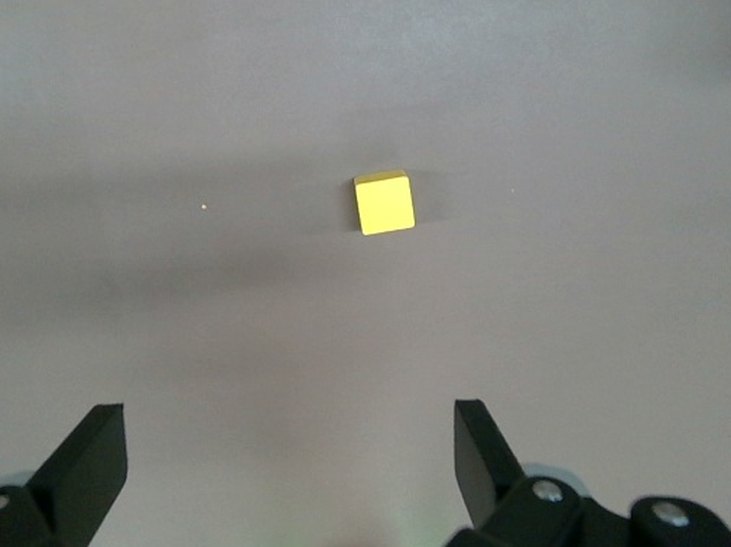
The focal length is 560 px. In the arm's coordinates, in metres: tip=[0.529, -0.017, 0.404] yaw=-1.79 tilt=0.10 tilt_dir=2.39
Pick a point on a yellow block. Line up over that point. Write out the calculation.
Yellow block: pixel (383, 192)
Spot straight below the gripper: (333, 185)
Error right in the image ~ 0.047 m
Error up in the image ~ 0.000 m
Image right, in the arm's axes = (cos(yaw), sin(yaw)) = (cos(-1.79), sin(-1.79)) = (-0.217, -0.976)
Image up, in the arm's axes = (-sin(yaw), cos(yaw)) = (0.976, -0.217)
Move = error right * image right + error up * image up = 0.047 * (-0.217, -0.976) + 0.000 * (0.976, -0.217) = (-0.010, -0.046) m
Target = tip + move = (0.529, -0.017) + (-0.010, -0.046) = (0.519, -0.063) m
Distance to move = sqrt((-0.010)**2 + (-0.046)**2) = 0.047 m
Lined up to begin with (within 0.02 m)? 0.047 >= 0.02, so no
